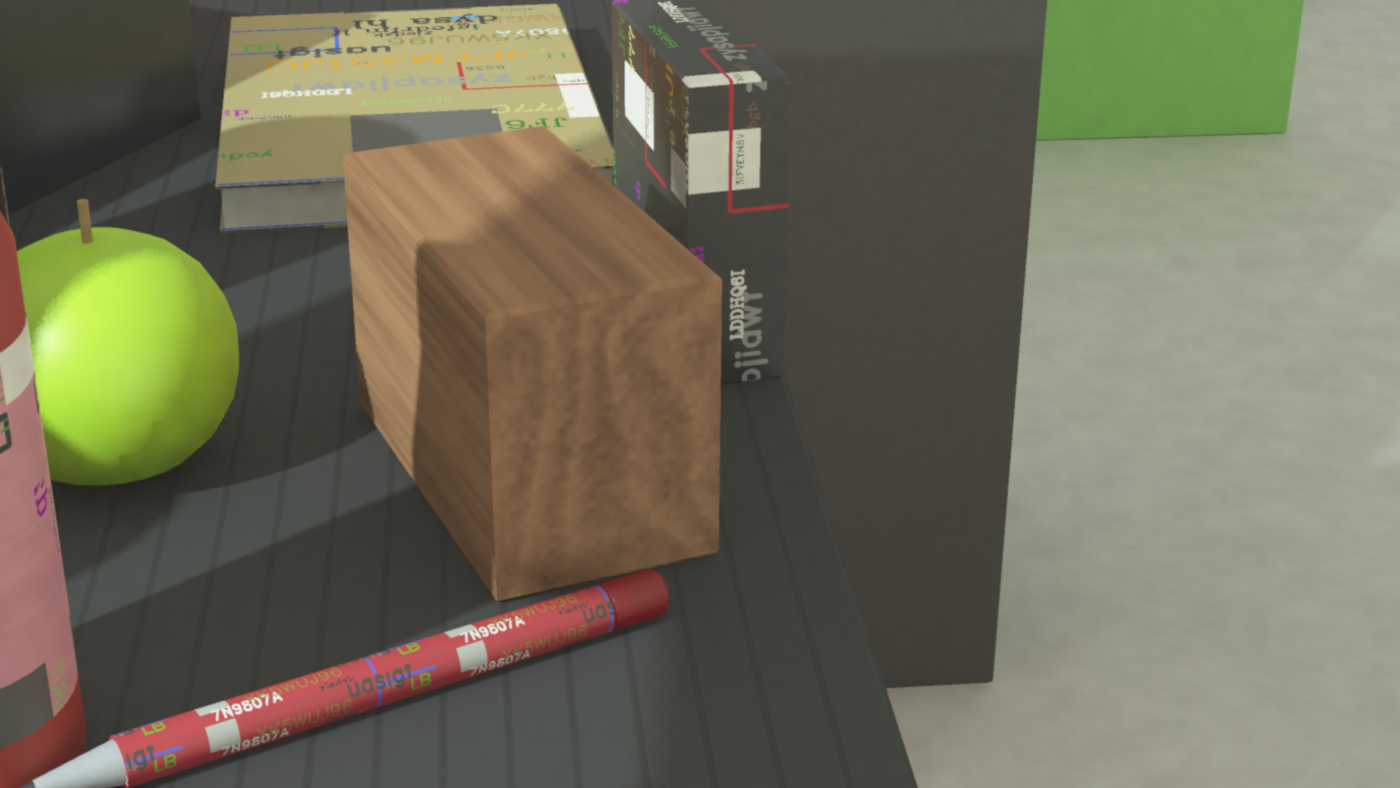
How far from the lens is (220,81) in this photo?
0.799 m

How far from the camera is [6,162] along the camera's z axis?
0.673 metres

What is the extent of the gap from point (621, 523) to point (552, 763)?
0.072 m

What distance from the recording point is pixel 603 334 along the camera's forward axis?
45.5 cm

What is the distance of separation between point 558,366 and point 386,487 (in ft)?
0.282

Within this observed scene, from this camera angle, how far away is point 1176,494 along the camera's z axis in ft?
7.958

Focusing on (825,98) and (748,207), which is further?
(825,98)

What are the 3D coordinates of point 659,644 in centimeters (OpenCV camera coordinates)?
(-0.9, 5.3, 45.9)

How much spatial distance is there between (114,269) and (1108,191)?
290.0 centimetres

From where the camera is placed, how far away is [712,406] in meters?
0.474

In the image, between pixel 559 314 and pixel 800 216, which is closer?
pixel 559 314

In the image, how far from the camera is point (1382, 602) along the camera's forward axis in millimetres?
2222

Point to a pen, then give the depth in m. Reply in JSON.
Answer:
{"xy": [361, 685], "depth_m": 0.430}

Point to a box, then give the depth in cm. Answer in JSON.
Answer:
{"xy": [709, 160], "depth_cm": 54.2}

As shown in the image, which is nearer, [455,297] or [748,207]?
[455,297]

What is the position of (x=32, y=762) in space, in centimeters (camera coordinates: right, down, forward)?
(-12.6, 6.9, 40.5)

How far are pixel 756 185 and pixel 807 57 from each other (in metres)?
1.256

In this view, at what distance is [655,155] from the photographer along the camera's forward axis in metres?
0.572

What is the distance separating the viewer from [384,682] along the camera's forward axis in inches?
17.01
